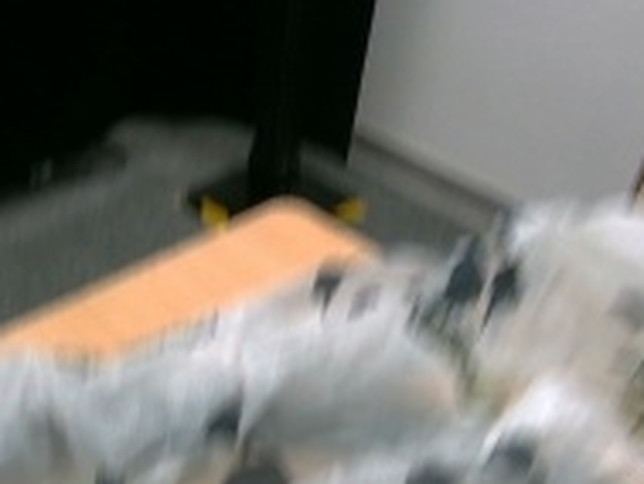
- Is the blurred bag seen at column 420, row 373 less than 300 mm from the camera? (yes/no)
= Yes
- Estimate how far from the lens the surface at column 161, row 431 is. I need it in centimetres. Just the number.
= 14.2
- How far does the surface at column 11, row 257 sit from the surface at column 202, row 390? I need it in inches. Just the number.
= 61.5
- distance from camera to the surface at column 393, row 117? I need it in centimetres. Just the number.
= 193.7
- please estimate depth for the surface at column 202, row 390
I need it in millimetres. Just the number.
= 143
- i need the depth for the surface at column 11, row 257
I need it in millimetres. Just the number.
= 1561
